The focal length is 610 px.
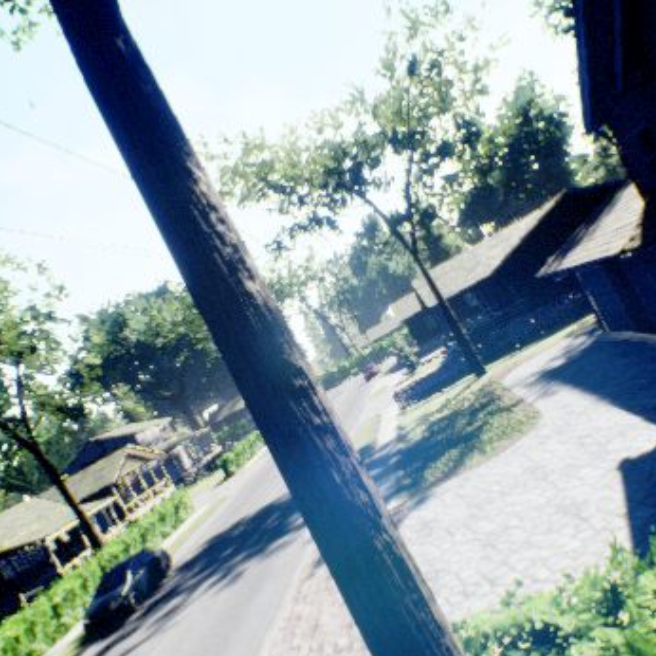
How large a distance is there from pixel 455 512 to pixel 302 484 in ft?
38.5

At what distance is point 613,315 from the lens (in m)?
23.9

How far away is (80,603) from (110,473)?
28.4 m

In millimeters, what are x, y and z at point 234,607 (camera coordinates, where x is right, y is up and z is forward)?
(-2577, -7806, 16535)

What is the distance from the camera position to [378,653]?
3647mm

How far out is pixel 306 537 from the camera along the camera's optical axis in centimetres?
1954

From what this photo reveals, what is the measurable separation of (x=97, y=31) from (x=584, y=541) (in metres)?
9.87

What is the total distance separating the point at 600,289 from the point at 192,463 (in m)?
60.7

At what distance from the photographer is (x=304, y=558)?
17445mm

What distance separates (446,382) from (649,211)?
72.9 ft

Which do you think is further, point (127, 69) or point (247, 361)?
point (127, 69)

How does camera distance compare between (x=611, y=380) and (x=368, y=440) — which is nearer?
(x=611, y=380)

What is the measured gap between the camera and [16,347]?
32029 mm

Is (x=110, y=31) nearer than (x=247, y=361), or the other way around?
(x=247, y=361)

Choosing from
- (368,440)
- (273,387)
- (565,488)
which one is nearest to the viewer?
(273,387)

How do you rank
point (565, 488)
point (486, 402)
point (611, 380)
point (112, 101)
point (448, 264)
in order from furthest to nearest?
point (448, 264), point (486, 402), point (611, 380), point (565, 488), point (112, 101)

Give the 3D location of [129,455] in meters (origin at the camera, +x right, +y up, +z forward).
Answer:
(-18.49, -12.21, 57.32)

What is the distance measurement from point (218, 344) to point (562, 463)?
12.1 m

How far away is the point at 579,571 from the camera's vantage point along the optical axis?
9.07 m

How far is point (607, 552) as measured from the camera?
9.15m

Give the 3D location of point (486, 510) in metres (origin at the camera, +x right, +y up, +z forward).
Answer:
(3.64, -4.22, 13.49)

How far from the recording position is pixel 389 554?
3.71 metres

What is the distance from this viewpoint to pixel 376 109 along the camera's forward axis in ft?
114
